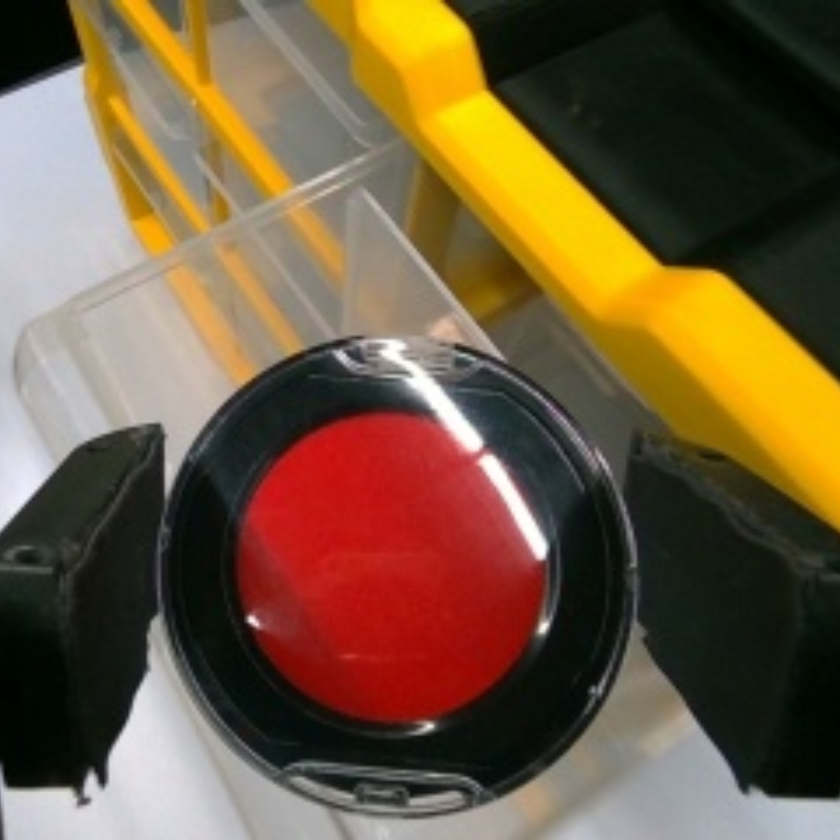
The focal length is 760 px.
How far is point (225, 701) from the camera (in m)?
0.078
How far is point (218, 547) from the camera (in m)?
0.083
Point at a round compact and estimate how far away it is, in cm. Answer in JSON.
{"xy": [397, 586], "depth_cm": 8.2}
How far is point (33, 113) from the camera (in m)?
0.555
